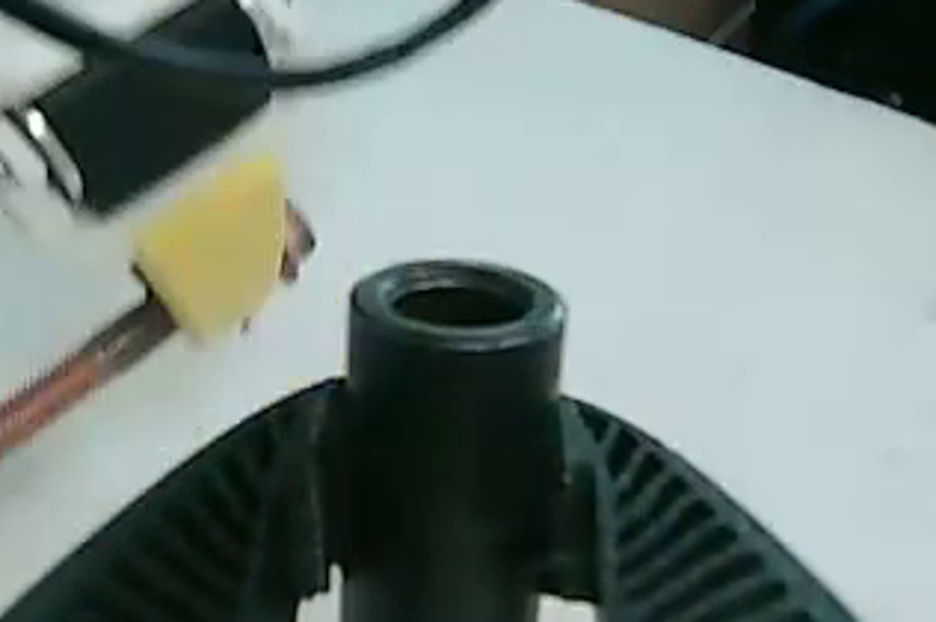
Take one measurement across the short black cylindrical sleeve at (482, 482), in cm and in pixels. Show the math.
Actual size ≈ 2.1 cm
Opposite edges: (342, 482), (564, 482)
Size in pixels = 564 - 342 = 222 px
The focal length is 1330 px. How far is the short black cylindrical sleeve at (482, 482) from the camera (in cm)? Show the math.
Distance from the camera = focal length · actual size / size in pixels = 1330 · 2.1 / 222 = 12.6 cm
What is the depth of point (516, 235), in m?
0.396
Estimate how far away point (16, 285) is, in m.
0.369
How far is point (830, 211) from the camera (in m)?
0.415
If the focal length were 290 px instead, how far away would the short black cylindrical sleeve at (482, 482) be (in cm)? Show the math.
Distance from the camera = focal length · actual size / size in pixels = 290 · 2.1 / 222 = 2.7 cm
